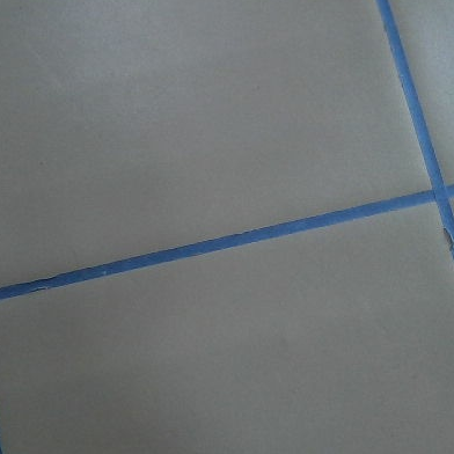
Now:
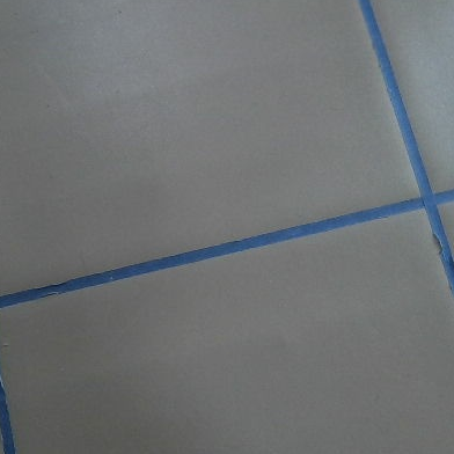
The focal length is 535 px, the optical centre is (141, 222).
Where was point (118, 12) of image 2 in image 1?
out of view
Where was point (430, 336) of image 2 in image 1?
[439, 336]
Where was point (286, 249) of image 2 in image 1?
[290, 243]
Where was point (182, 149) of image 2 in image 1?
[181, 136]
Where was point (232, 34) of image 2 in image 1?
[235, 13]
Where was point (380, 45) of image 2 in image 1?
[392, 27]
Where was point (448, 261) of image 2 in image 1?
out of view
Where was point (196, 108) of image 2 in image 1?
[196, 92]
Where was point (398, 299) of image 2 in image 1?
[407, 296]
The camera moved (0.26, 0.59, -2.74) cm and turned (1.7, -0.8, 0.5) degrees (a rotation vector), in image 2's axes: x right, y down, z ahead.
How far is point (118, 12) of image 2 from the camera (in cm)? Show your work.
In image 1: out of view, so can't triangulate
Depth ~ 50.9 cm
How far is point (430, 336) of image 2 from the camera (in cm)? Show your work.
In image 1: (439, 336)
Lens distortion: small
With the camera's turn undone = (439, 336) rotated by (-1.7, 0.8, -0.5) degrees = (452, 351)
Parallax in x = 452 - 430 = 22 px
Pixels from centre = 452 - 141 = 311 px
Depth = (focal length * move right - pixels from centre * move ahead) / parallax = (535 * 0.26 - 311 * (-2.74)) / 22 = (139.1 - (-852.14)) / 22 = 991.24 / 22 = 45.1 cm
